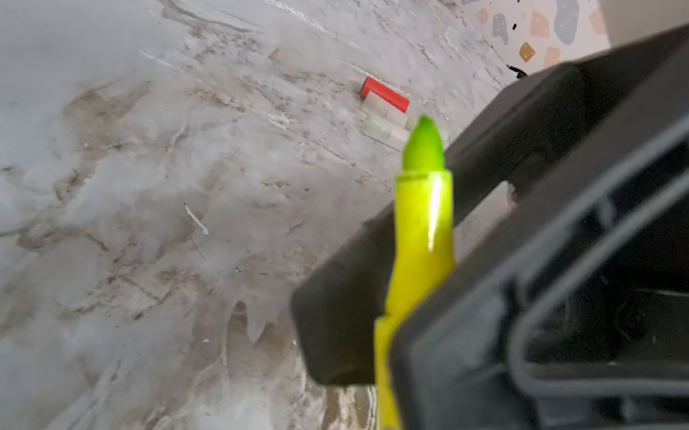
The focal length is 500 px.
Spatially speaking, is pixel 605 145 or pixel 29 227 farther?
pixel 29 227

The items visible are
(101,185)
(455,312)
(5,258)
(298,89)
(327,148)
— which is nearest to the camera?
(455,312)

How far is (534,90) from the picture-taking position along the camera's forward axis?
106mm

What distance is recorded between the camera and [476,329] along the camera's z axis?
0.056 m

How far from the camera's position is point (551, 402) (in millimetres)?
59

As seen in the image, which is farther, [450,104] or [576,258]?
[450,104]

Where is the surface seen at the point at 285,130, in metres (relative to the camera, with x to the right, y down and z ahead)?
(-0.034, -0.049, 0.352)

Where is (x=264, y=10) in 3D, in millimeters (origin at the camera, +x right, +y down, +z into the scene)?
(-56, -145, 435)

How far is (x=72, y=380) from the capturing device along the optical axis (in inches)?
7.95

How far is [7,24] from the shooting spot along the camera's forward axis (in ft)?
0.999

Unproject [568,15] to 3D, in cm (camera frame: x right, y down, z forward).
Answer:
(29.6, -24.1, 64.3)

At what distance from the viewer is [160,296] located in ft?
0.782

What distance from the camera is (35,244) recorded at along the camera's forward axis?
0.760ft

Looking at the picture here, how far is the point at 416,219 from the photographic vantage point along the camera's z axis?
67 millimetres

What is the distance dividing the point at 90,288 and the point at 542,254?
0.214 meters

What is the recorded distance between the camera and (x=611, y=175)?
0.191 ft

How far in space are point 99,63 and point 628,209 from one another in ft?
1.021

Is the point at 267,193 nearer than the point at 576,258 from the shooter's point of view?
No

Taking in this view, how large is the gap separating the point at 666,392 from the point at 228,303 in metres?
0.213

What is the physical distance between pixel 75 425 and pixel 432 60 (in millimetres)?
449

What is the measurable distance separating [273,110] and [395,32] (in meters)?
0.228

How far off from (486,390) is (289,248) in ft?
0.772

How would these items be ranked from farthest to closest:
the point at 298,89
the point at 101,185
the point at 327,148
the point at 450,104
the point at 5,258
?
the point at 450,104, the point at 298,89, the point at 327,148, the point at 101,185, the point at 5,258
